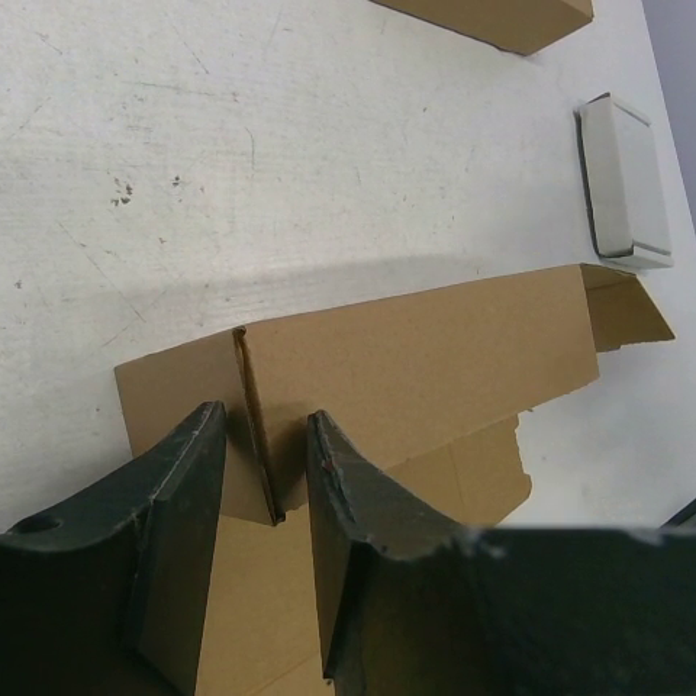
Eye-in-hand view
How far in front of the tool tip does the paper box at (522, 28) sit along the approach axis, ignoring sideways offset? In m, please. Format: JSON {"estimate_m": 0.349}
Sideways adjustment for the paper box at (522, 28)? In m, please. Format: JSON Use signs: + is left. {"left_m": -0.168}
